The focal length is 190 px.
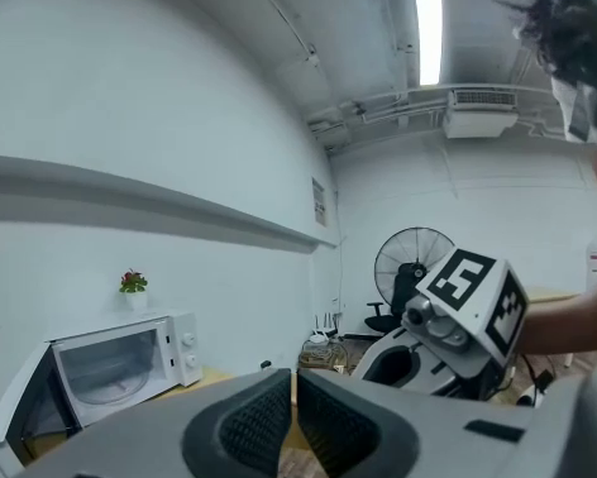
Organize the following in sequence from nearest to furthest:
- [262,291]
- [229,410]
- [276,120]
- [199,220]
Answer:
1. [229,410]
2. [199,220]
3. [262,291]
4. [276,120]

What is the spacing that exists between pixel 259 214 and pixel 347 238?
2023 mm

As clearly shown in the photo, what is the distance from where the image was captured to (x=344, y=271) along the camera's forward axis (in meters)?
2.922

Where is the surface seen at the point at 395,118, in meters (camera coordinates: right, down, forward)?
(1.428, -1.846, 2.549)

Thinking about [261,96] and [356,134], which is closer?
[261,96]

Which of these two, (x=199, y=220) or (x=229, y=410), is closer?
(x=229, y=410)

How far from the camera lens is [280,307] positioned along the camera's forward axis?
1596 mm

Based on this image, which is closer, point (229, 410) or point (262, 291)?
point (229, 410)

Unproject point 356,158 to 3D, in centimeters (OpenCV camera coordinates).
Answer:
(98.1, -139.9, 319.7)

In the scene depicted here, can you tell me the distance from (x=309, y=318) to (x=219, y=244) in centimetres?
143.9

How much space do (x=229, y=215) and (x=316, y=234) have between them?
4.083ft

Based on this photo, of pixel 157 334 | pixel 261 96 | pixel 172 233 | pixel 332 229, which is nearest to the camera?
pixel 157 334

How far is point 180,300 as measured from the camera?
82.1cm

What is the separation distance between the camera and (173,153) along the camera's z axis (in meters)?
0.770

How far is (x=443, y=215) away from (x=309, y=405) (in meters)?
3.241

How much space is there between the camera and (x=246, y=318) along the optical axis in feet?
3.970

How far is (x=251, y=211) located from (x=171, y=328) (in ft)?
2.863

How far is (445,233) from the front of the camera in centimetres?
242.7

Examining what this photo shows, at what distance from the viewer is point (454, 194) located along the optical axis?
244.9 centimetres

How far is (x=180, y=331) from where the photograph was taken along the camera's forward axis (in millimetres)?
489

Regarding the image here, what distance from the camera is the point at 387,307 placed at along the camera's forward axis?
2.435 metres

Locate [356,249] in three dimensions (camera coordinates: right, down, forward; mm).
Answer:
(899, 155, 2927)

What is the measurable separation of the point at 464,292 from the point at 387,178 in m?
3.253
